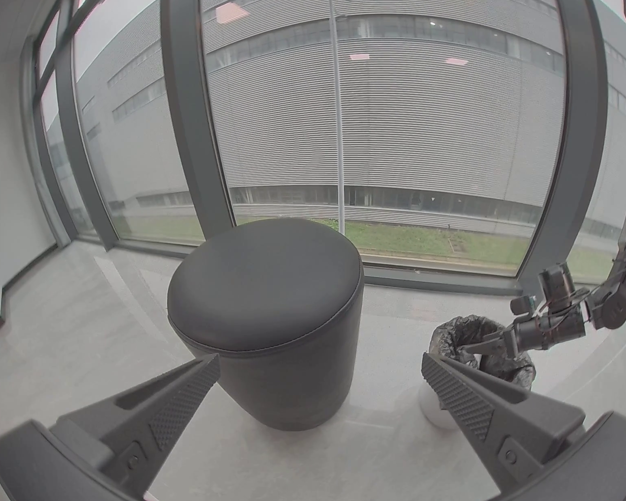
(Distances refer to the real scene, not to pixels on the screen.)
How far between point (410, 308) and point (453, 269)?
0.290 metres

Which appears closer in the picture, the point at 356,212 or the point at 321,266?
the point at 321,266

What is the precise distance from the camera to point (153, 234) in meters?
1.309

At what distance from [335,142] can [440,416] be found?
0.894 metres

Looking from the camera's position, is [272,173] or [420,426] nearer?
[420,426]

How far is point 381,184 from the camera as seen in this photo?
2.428 feet

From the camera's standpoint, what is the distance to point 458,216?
706mm

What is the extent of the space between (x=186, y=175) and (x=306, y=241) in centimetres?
73.0

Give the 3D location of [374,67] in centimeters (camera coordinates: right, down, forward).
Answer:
(19.6, -59.7, 53.7)

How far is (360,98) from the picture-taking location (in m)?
0.606

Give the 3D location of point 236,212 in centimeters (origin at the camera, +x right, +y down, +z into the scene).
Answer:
(-37.6, -18.6, 99.6)

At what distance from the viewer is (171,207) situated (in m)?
1.101

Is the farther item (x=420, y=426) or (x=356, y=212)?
(x=356, y=212)

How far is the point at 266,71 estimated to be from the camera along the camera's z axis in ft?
2.049

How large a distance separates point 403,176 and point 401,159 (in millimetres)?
63

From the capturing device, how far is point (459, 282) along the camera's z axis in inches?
30.28

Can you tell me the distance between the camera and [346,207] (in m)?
0.829

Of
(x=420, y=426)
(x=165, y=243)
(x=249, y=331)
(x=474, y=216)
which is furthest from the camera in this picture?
(x=165, y=243)

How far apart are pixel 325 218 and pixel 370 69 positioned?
58.7 centimetres

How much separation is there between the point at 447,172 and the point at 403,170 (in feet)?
0.533

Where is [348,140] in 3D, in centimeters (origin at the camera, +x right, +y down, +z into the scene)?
(12.5, -39.2, 69.2)

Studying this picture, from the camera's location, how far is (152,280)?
1.011 meters

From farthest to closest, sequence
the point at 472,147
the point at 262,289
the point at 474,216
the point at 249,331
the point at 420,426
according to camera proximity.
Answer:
the point at 474,216 > the point at 472,147 > the point at 420,426 > the point at 262,289 > the point at 249,331
